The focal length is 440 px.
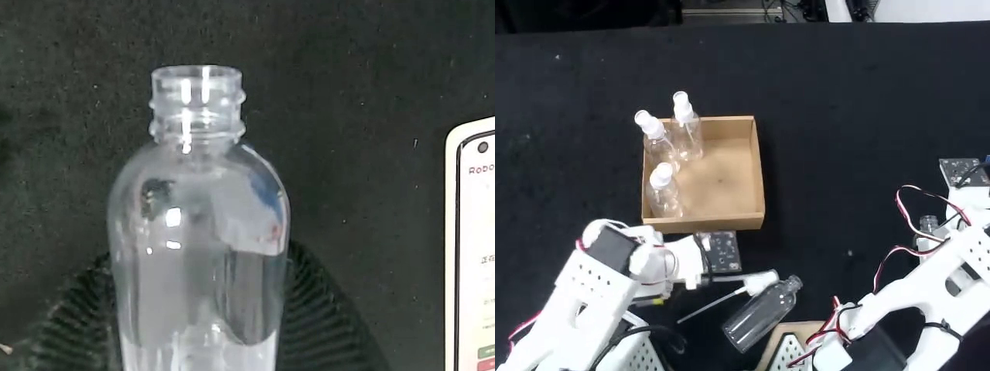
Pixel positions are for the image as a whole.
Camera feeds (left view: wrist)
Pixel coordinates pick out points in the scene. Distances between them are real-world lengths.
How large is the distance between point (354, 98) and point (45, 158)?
0.127 meters

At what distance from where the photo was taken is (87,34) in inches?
6.28

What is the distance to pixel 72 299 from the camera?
100 mm

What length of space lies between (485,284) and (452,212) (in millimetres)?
45

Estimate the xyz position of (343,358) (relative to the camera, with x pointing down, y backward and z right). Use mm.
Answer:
(34, -88, 19)

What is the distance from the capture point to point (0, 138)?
6.47 inches

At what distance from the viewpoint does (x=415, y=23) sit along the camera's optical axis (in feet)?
0.592

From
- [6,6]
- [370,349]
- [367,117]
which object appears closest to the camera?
[370,349]

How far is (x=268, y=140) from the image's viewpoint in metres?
0.184

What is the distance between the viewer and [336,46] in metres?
0.178

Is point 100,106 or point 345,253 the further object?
point 345,253

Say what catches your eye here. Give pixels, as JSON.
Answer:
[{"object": "clear bottle", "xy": [201, 264]}]

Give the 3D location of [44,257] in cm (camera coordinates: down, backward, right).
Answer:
(3.1, -18.2, -8.7)

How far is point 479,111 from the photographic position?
19.7cm

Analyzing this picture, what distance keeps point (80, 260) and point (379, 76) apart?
14.7 cm

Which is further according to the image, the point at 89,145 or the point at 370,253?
the point at 370,253

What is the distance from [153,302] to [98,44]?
103 mm

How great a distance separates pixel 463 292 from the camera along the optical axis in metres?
0.223
